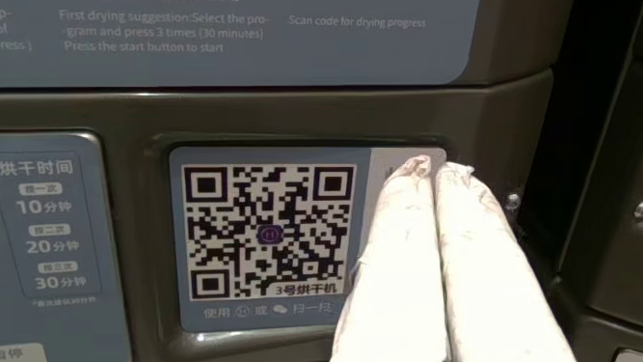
| the QR sticker located at column 269, row 211 grip opening | 6.3 centimetres |
| the QR sticker located at column 269, row 211 camera distance | 23.6 centimetres |
